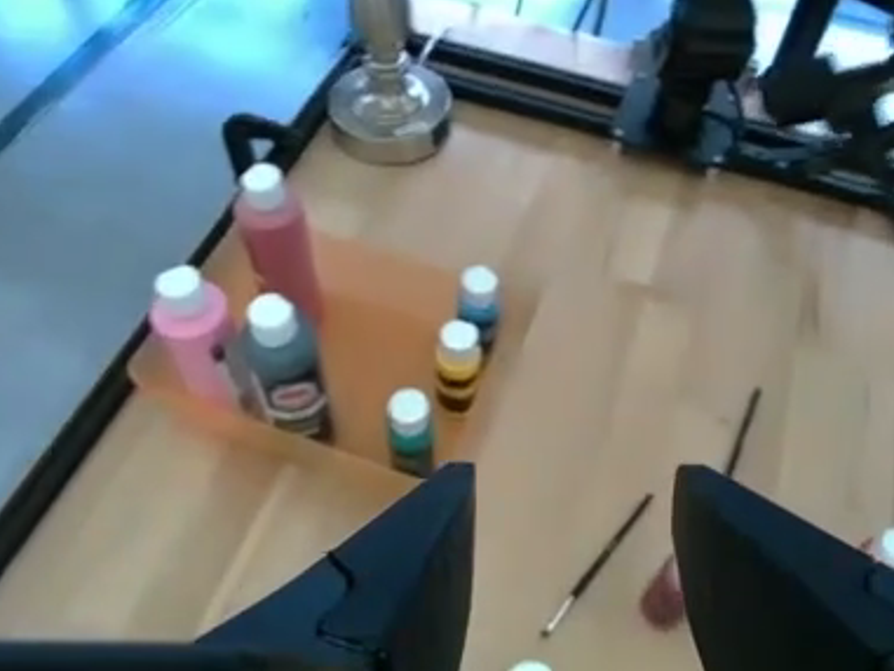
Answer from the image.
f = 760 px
Q1. Reading this photo left to right like a line of text, which comes first, the white cap near x=268, y=313 or the yellow bottle near x=461, y=357?
A1. the white cap

Q2. Which way should the camera turn, left or right, for the white cap near x=268, y=313 to leave the frame before whatever is at the centre of the current view does?
A2. right

